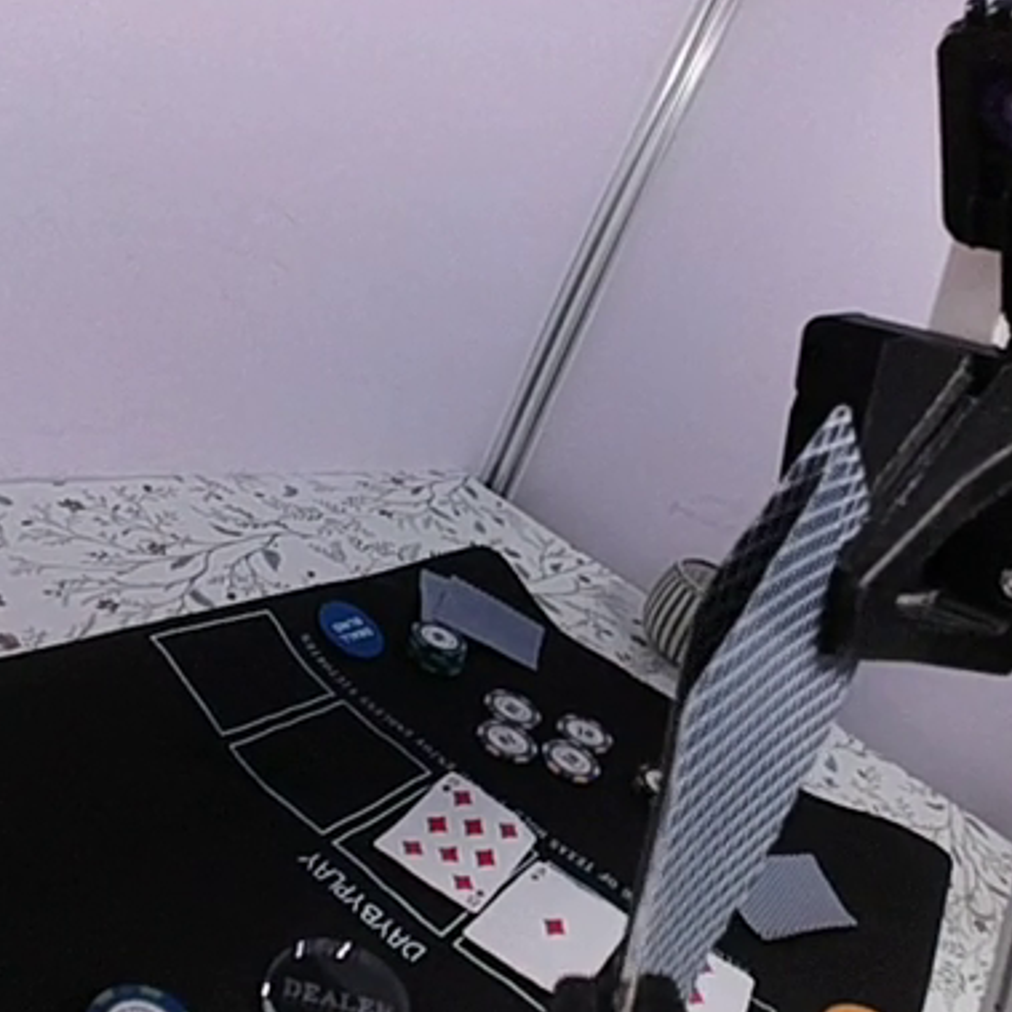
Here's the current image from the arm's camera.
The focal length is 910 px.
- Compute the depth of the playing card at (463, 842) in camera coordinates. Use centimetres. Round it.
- Measured from the camera, the playing card at (463, 842) is 45 cm away.
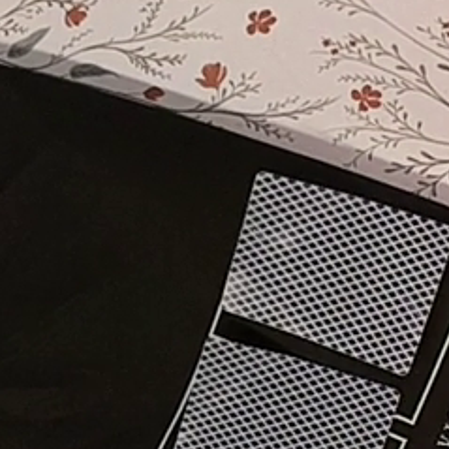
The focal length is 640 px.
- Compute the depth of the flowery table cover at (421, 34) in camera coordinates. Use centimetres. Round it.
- Measured from the camera, the flowery table cover at (421, 34) is 29 cm away.
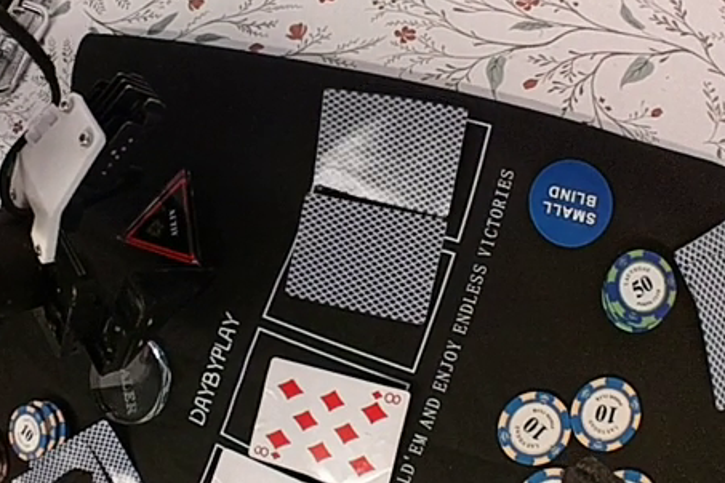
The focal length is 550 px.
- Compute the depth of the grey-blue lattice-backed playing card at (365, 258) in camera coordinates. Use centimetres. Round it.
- Measured from the camera, the grey-blue lattice-backed playing card at (365, 258) is 31 cm away.
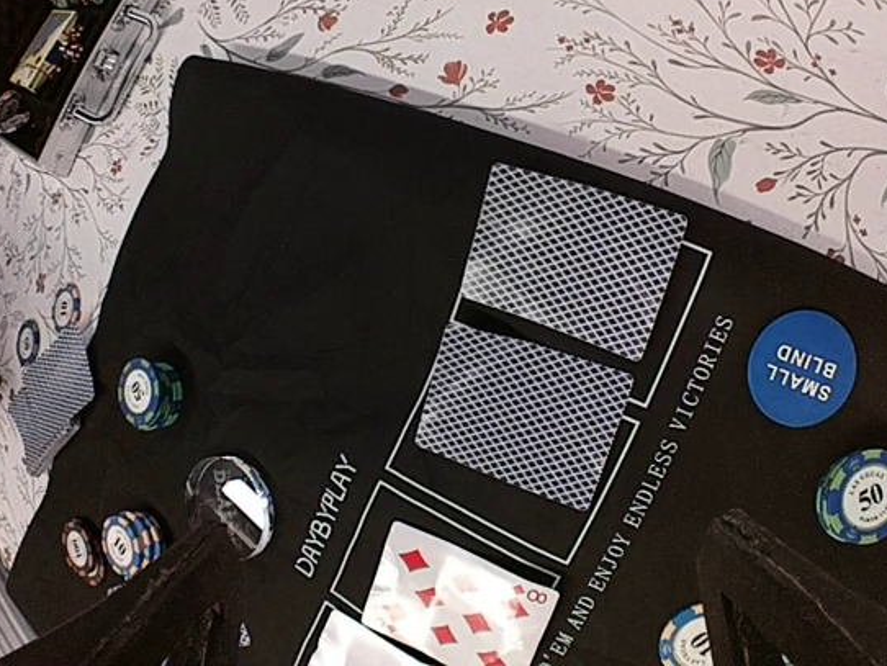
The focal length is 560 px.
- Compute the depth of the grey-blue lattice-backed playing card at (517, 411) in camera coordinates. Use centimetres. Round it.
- Measured from the camera, the grey-blue lattice-backed playing card at (517, 411) is 24 cm away.
